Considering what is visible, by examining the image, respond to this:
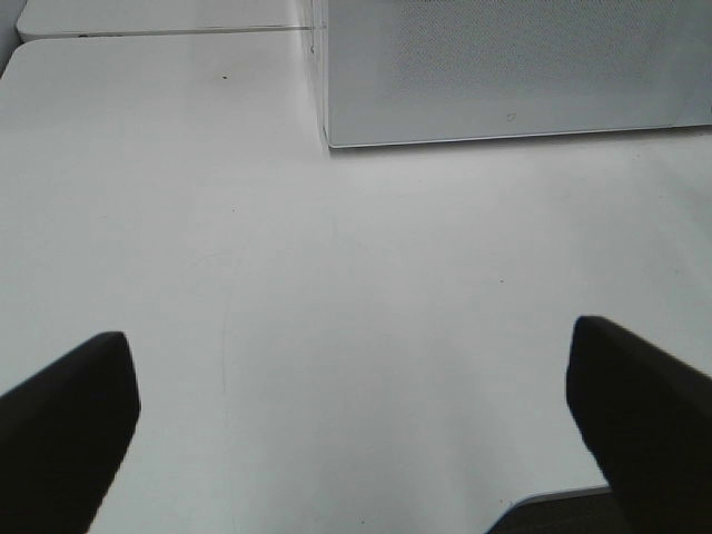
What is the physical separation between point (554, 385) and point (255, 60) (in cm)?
49.3

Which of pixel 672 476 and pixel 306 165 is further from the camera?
pixel 306 165

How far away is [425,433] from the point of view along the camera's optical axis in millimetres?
366

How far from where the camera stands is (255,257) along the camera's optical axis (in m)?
0.46

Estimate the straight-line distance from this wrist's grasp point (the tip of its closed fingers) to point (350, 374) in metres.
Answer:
0.28

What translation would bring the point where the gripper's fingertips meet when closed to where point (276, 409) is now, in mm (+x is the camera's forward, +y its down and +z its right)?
(254, 82, -53)

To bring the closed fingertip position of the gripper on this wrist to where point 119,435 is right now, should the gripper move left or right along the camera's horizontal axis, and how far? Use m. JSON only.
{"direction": "left", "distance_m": 0.048}

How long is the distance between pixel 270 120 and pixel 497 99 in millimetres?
234

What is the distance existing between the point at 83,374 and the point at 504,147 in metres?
0.52

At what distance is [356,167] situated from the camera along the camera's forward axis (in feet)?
1.77

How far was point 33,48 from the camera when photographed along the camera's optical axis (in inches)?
26.29

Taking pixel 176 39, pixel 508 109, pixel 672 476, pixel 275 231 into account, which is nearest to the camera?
pixel 672 476

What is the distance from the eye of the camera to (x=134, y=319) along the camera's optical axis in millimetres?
419

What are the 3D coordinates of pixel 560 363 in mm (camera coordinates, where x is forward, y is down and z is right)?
(403, 88, 150)

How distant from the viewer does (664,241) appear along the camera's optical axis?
1.581 feet

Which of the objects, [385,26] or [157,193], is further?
[157,193]

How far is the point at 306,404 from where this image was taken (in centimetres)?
37.8

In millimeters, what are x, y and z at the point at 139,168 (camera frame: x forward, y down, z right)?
(532, -71, -206)

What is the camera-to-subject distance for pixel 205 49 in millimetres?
674

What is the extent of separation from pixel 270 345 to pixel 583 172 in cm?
34.6

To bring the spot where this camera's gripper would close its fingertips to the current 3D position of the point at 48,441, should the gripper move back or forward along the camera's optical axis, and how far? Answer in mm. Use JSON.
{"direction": "back", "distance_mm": 29}

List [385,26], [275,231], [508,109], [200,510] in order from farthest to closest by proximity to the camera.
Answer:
1. [508,109]
2. [275,231]
3. [385,26]
4. [200,510]

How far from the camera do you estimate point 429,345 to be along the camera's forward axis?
41.0cm

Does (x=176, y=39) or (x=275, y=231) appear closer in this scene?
(x=275, y=231)

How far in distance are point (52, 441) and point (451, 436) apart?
31.0 cm

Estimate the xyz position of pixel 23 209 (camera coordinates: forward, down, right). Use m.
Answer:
(0.492, -0.029, -0.293)

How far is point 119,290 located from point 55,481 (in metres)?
0.37
